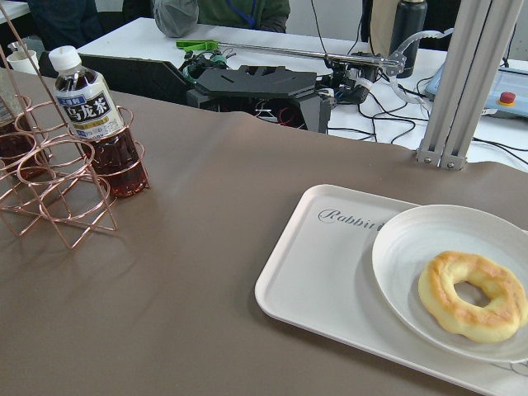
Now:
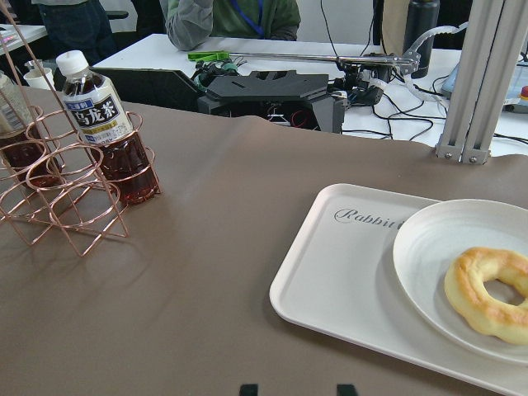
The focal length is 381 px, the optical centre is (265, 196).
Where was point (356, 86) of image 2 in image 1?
[343, 84]
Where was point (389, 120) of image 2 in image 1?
[374, 120]
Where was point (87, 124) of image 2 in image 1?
[79, 119]
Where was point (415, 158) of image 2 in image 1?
[396, 162]
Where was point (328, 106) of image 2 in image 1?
[315, 104]
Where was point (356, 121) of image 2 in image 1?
[342, 119]
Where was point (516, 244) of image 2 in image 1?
[485, 249]
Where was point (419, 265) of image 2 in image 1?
[396, 266]
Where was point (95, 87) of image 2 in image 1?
[87, 83]
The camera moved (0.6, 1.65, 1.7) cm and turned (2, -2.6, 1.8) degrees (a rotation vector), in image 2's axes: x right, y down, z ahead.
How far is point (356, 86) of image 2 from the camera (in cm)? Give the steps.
Same point in image 1: (343, 84)
Lens distortion: small
Corrected for the turn = (343, 84) rotated by (-2, 2.6, -1.8) degrees = (357, 95)
Shift in y = 95 - 86 = 9 px, too small to triangulate
Depth by eye ≈ 90.2 cm
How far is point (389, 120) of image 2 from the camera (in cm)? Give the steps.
Same point in image 1: (374, 120)
Lens distortion: small
Corrected for the turn = (374, 120) rotated by (-2, 2.6, -1.8) degrees = (390, 129)
Shift in y = 129 - 120 = 9 px, too small to triangulate
Depth by eye ≈ 85.8 cm
